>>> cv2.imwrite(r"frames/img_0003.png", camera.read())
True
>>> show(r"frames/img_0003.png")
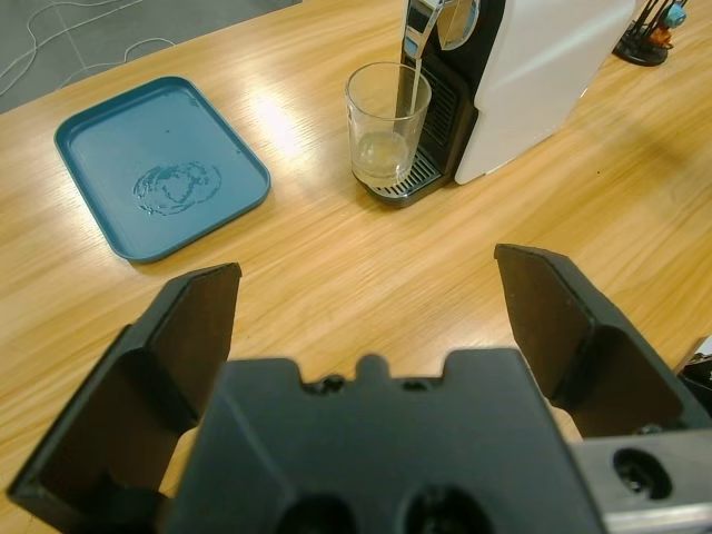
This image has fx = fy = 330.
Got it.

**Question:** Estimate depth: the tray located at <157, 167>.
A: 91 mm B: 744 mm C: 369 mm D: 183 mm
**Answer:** C

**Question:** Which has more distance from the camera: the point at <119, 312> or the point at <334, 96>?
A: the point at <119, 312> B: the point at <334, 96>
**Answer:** B

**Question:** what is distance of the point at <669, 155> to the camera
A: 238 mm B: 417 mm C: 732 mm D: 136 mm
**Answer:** B

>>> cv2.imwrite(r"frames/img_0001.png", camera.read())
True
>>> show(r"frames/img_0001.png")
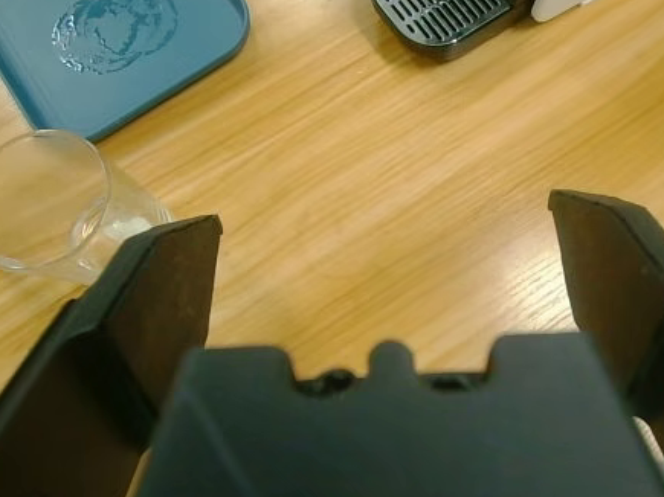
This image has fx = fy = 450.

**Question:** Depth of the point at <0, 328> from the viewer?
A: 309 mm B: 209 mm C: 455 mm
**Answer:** A

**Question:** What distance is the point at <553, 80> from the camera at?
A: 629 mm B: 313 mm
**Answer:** B

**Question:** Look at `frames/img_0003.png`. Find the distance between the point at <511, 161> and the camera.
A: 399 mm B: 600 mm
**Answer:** A

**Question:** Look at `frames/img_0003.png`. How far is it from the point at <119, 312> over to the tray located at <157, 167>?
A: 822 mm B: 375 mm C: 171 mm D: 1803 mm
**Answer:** C

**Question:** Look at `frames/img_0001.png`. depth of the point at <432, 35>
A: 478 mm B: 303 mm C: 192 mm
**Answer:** B

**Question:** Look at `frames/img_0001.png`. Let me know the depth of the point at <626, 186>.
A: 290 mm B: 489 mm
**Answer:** A

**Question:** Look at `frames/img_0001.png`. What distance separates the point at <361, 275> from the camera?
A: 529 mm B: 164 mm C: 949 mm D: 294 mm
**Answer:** D

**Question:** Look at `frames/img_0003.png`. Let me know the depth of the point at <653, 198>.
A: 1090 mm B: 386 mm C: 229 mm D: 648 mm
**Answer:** B

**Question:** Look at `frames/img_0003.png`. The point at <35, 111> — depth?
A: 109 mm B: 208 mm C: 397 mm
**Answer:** C

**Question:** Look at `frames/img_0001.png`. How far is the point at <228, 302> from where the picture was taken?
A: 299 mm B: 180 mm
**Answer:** A

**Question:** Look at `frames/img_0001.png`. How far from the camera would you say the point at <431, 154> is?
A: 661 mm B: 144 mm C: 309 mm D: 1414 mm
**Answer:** C

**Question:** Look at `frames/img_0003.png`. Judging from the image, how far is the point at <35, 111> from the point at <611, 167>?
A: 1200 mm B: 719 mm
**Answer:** B

